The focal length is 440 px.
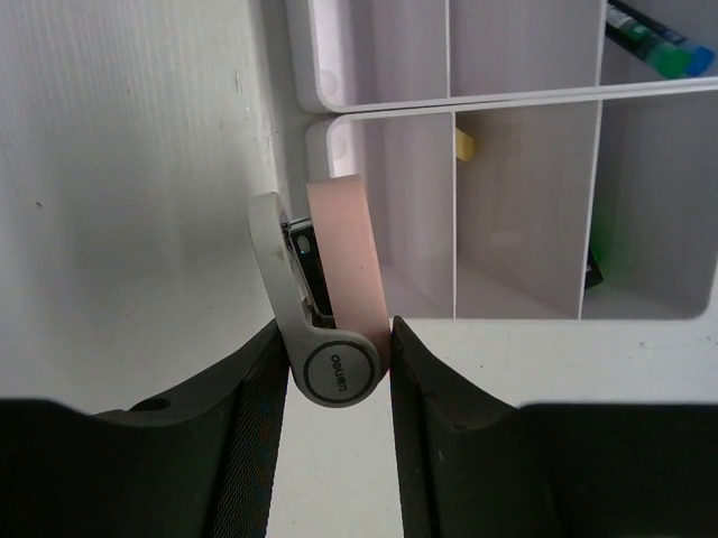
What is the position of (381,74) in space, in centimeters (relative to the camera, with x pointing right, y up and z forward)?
(1.2, 10.7, 23.2)

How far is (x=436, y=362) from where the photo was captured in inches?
4.02

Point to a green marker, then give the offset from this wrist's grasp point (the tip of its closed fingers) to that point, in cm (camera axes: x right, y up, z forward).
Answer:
[654, 40], offset (11.8, 10.6, 1.5)

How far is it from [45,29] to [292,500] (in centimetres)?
32.0

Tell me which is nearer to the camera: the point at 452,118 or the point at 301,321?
the point at 301,321

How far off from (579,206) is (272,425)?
0.150m

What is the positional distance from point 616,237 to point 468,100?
0.114 m

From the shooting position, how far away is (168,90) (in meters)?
0.222

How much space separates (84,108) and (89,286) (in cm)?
9.3

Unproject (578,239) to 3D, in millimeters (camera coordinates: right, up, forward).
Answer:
(93, 15, 185)

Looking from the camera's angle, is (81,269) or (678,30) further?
(81,269)

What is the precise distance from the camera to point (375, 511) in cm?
34.9

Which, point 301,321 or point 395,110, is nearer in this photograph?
point 301,321

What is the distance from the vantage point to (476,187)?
25.8cm

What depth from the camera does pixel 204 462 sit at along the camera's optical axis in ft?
0.202

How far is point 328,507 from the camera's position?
1.097 feet

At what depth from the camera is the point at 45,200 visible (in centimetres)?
22.2

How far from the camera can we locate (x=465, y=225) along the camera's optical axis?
278 mm
